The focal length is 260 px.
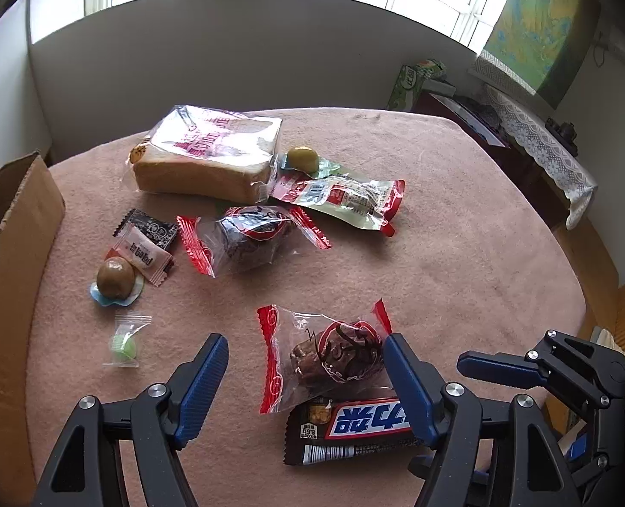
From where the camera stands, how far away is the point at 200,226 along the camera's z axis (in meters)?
0.150

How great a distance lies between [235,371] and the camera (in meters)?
0.124

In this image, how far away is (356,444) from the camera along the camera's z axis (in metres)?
0.099

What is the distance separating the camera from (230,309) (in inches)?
5.67

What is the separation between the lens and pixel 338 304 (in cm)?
15.8

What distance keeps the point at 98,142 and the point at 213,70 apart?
36.8cm

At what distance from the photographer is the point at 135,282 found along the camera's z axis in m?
0.139

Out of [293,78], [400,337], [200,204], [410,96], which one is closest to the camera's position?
[400,337]

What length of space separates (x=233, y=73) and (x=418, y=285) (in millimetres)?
690

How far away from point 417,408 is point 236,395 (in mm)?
90

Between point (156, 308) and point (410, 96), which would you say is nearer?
point (156, 308)

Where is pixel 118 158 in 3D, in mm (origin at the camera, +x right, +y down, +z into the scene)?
(-193, -99, 199)

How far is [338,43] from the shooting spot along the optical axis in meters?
0.588

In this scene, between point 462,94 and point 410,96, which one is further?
point 462,94

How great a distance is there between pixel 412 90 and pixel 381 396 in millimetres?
934

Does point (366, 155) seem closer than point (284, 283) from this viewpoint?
No

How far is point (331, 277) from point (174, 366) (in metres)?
0.110

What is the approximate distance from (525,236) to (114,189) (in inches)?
17.63

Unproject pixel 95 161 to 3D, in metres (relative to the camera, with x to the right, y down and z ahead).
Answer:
(-0.224, -0.100, 0.192)

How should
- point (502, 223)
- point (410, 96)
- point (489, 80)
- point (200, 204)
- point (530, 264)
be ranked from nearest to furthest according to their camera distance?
point (200, 204) < point (530, 264) < point (502, 223) < point (410, 96) < point (489, 80)

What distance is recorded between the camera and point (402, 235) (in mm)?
205

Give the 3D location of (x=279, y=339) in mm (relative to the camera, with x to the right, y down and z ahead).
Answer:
(-16, 41, 121)

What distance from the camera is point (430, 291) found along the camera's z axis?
177 millimetres
